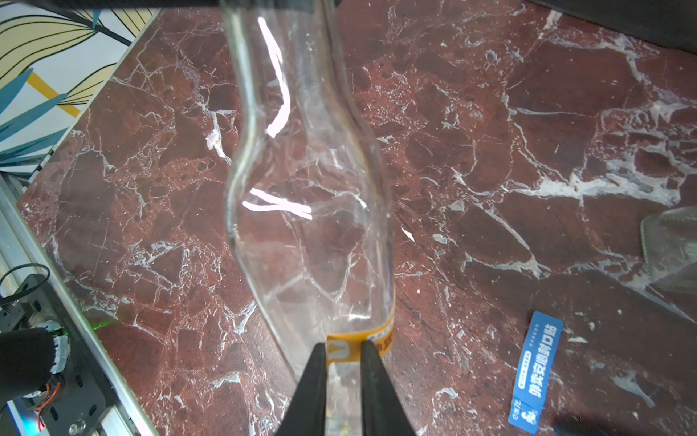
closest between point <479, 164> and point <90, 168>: Point <479, 164>
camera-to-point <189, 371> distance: 25 cm
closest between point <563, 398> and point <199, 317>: Point <563, 398>
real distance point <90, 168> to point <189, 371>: 30 cm
